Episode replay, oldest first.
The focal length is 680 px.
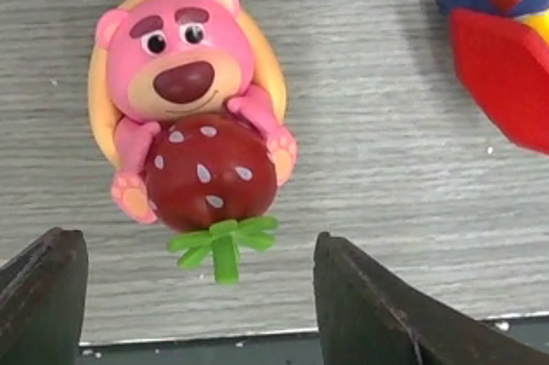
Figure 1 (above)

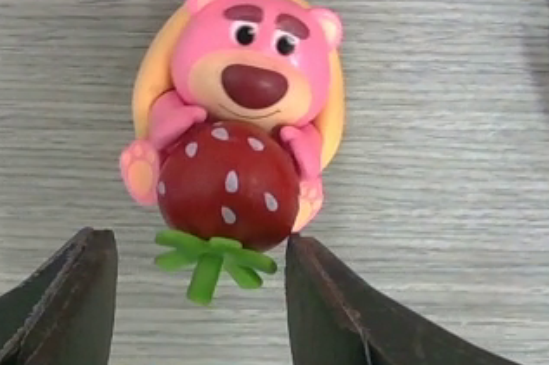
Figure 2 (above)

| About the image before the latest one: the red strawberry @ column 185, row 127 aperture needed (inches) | 1.1 |
